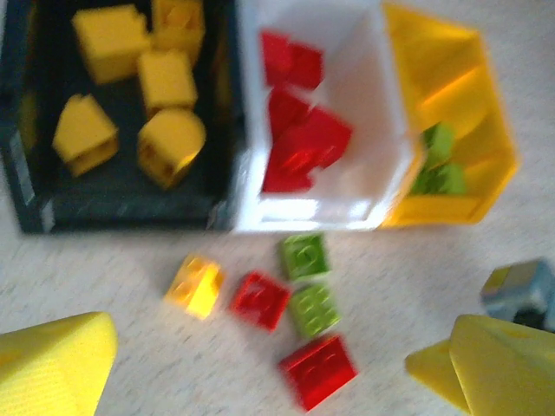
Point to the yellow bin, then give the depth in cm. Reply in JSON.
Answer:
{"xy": [451, 52], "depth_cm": 33.0}

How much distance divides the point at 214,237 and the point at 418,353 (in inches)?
6.61

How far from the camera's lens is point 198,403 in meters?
0.22

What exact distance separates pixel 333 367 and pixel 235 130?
0.18 metres

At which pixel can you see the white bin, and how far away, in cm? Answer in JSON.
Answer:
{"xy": [381, 113], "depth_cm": 25.6}

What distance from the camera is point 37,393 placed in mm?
66

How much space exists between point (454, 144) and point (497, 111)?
0.159 ft

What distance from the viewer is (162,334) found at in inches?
8.73

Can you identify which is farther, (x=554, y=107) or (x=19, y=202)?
(x=554, y=107)

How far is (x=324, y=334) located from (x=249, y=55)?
20.9 cm

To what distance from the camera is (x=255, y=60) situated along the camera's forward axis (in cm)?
21.0

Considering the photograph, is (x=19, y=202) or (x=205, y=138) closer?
(x=19, y=202)

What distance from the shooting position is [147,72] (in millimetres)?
227

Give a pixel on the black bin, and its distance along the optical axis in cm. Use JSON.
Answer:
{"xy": [26, 173], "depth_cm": 16.4}

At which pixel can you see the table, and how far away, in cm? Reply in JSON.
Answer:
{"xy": [104, 260], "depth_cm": 22.0}

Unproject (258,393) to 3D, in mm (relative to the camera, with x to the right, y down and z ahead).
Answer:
(-13, 130, 235)

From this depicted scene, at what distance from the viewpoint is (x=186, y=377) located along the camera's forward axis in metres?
0.22

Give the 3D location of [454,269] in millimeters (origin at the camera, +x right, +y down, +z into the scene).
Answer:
(177, 61, 334)

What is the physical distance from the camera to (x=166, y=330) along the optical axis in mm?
224

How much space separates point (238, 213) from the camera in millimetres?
218

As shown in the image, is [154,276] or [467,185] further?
[467,185]
